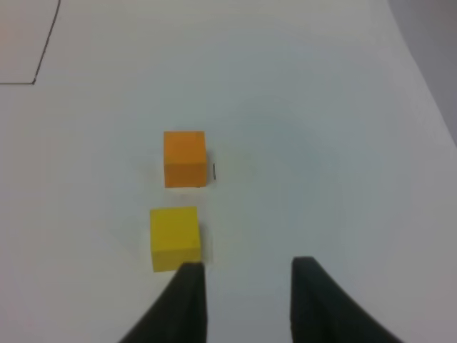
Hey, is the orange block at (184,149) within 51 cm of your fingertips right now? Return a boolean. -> True
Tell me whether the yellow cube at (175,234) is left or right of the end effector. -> Relative to the gripper, the yellow cube at (175,234) is on the left.
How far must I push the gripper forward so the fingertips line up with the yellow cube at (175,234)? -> Along the tool axis, the yellow cube at (175,234) sits beyond the tool tip by 8.1 in.
